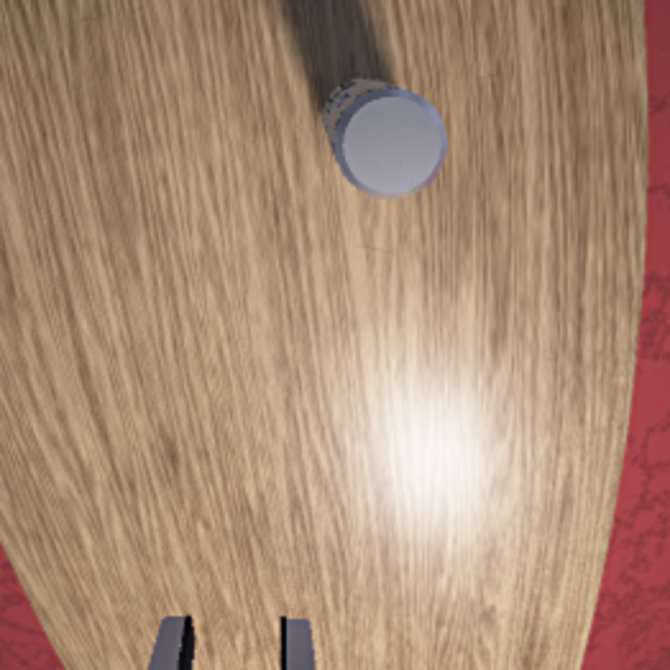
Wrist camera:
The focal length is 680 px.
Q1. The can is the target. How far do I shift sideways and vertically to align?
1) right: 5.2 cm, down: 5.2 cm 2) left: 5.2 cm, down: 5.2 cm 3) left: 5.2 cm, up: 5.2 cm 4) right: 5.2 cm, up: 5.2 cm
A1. 4)

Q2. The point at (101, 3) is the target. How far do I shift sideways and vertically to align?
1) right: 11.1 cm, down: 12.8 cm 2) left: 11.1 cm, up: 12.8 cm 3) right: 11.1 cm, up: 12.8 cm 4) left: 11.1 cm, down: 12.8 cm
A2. 2)

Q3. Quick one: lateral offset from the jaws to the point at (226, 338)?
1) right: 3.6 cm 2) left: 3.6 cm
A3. 2)

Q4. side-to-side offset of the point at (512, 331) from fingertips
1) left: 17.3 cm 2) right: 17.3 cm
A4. 2)

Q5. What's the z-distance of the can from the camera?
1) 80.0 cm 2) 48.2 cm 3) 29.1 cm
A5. 3)

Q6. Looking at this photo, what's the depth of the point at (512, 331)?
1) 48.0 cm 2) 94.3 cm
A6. 1)

